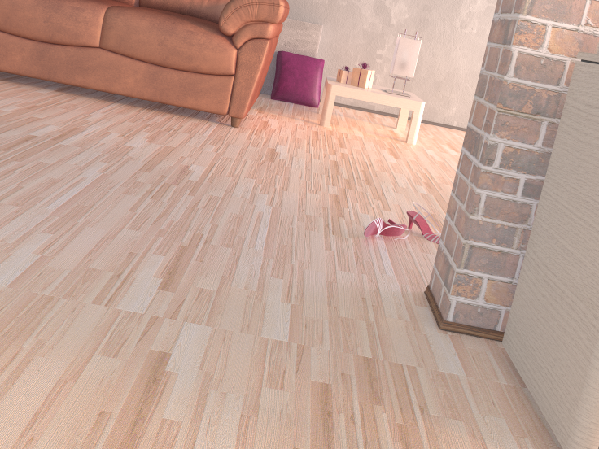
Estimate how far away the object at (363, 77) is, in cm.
414.4
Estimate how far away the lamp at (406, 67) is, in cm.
416.0
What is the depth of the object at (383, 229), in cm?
207.4
